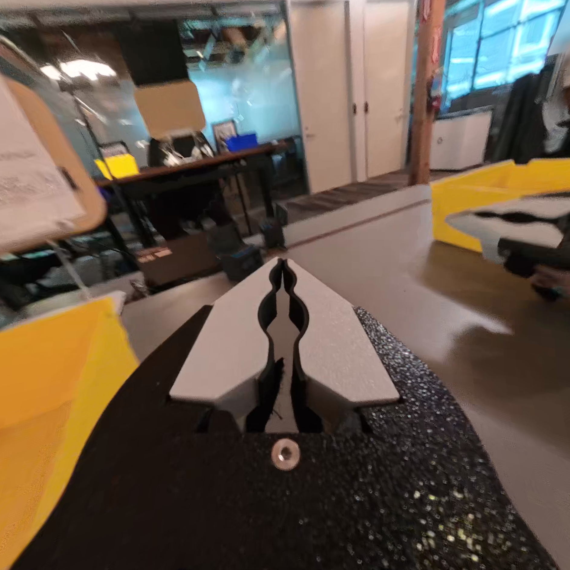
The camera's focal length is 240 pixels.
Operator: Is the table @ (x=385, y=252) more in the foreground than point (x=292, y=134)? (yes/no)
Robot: yes
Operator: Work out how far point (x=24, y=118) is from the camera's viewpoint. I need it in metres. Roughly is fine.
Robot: around 0.37 m
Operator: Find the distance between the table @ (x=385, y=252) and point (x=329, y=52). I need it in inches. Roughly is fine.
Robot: around 179 in
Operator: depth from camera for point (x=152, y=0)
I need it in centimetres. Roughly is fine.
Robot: around 260 cm
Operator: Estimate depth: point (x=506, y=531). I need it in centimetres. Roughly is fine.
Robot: around 4 cm
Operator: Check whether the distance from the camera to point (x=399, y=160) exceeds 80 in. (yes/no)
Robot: yes
